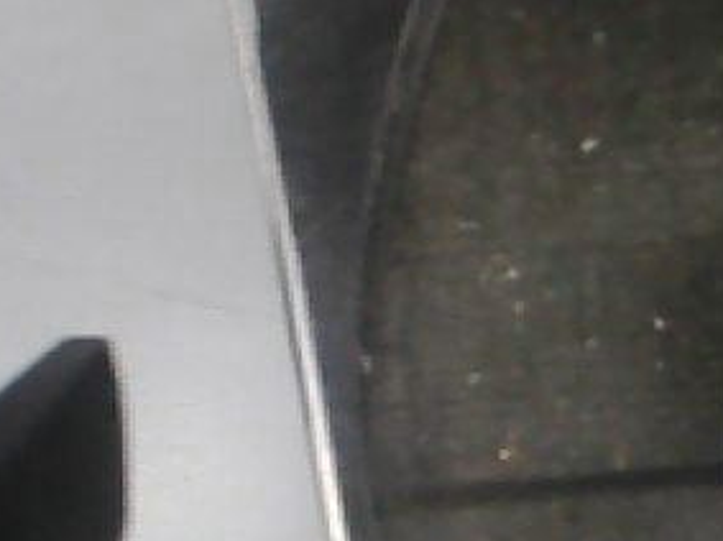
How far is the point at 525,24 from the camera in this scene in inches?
4.37

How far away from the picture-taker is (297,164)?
0.131 meters

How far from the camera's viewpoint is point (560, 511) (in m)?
0.121

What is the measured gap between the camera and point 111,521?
11.8cm

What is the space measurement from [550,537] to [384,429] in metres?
0.019

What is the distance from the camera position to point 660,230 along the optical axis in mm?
115

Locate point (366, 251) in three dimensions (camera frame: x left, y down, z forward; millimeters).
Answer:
(0, -2, 117)

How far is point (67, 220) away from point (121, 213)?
7.5 cm

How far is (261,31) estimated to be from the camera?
127 mm

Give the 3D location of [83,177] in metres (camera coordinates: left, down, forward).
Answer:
(0.190, -0.065, 0.889)

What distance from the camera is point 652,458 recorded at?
0.392 feet

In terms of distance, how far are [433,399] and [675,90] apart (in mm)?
36

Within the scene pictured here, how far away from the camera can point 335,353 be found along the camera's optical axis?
133 millimetres

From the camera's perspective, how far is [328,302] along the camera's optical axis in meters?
0.133

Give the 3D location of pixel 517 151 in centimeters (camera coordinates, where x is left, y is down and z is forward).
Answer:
(-1.4, -1.1, 11.3)
